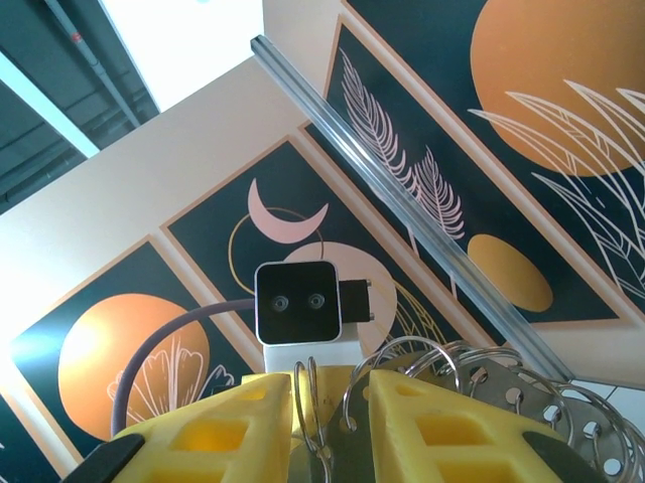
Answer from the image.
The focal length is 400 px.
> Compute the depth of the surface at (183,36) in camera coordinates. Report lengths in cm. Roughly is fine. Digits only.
133
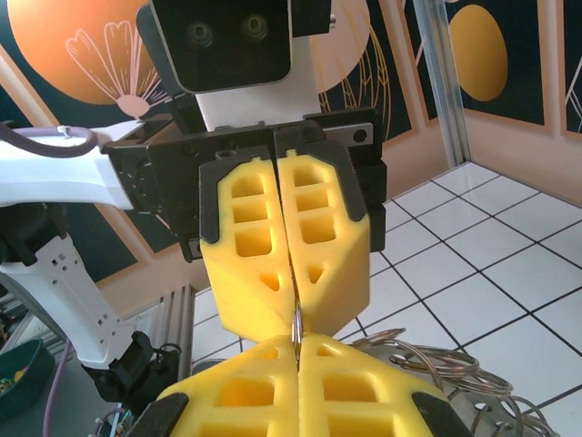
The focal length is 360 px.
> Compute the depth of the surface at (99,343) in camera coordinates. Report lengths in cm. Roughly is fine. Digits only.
48
